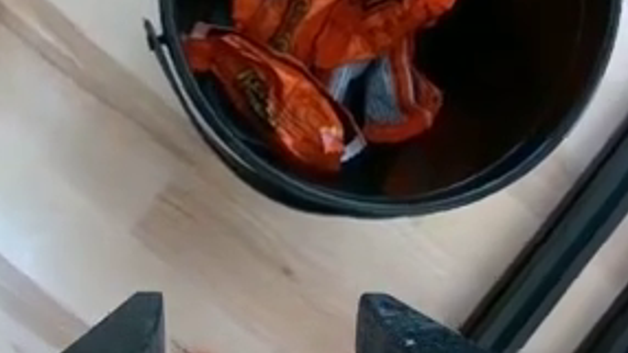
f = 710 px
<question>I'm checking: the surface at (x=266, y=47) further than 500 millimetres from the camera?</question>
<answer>Nope</answer>
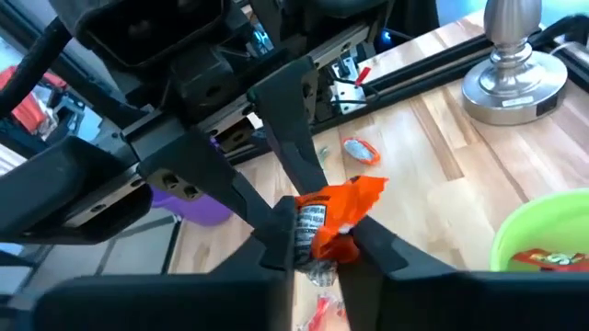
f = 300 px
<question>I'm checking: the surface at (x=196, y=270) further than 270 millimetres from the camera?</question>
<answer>Yep</answer>
